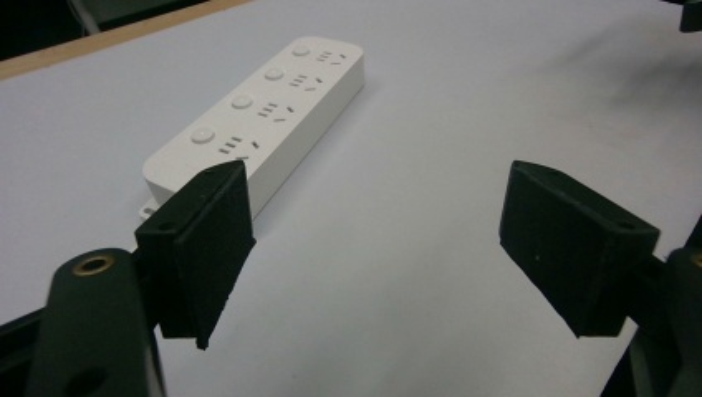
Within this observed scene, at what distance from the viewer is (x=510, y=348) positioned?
171 mm

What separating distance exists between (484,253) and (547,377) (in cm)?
6.8

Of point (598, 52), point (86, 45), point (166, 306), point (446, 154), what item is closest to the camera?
point (166, 306)

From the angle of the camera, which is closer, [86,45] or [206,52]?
[206,52]

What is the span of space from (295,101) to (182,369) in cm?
18.0

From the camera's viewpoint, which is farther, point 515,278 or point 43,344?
point 515,278

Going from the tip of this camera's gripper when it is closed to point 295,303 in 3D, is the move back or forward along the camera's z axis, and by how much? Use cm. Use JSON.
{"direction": "forward", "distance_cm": 8.0}

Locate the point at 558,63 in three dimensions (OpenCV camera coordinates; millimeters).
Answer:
(206, -134, 354)

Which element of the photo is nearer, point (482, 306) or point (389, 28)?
point (482, 306)

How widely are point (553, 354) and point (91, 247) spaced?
0.26m

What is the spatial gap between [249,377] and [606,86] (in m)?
0.37

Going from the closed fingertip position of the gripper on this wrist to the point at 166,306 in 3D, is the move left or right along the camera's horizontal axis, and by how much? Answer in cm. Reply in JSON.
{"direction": "left", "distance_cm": 4.3}

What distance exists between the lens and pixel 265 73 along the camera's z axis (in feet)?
0.93

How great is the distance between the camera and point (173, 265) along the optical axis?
0.235 feet

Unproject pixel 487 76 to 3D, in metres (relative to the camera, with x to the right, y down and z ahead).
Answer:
(0.129, -0.115, 0.339)

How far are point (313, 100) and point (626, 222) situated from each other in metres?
0.22

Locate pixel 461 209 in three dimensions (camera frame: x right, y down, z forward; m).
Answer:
(0.070, 0.007, 0.230)

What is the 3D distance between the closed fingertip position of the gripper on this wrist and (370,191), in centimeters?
13.4

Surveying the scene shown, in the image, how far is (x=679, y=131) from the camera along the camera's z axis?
0.28 m

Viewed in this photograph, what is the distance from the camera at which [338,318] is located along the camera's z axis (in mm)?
182

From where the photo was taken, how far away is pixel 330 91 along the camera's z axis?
0.888 feet

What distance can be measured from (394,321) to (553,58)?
32.7 cm

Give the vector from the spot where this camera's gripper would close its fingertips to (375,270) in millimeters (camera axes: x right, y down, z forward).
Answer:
(9, 45, 93)

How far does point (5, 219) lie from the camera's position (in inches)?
9.04

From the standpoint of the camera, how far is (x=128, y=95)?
325mm

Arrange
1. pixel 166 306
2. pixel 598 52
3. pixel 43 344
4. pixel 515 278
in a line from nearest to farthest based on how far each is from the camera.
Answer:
pixel 43 344
pixel 166 306
pixel 515 278
pixel 598 52

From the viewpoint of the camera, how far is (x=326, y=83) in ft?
0.90
